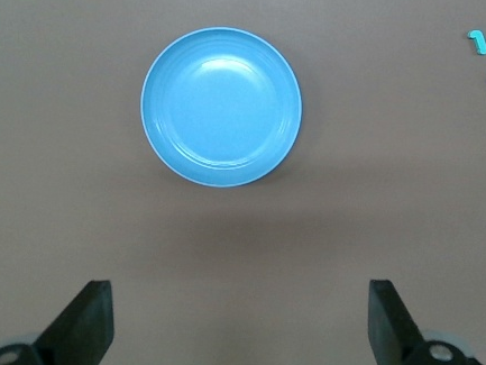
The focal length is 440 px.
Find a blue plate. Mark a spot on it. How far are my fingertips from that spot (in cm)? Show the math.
Where the fingertips would meet: at (242, 289), depth: about 16.4 cm
Blue plate: at (219, 94), depth: about 55.1 cm
Ahead = object depth - fingertip depth = 55.1 - 16.4 = 38.7 cm
Right of the fingertips: about -5.3 cm
Down from the fingertips: about -10.0 cm
Distance = sqrt(ahead^2 + right^2 + down^2) = sqrt(38.7^2 + (-5.3)^2 + (-10.0)^2) = 40.3 cm
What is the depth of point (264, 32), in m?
0.546
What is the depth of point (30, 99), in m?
0.558
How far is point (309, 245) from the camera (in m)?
0.584
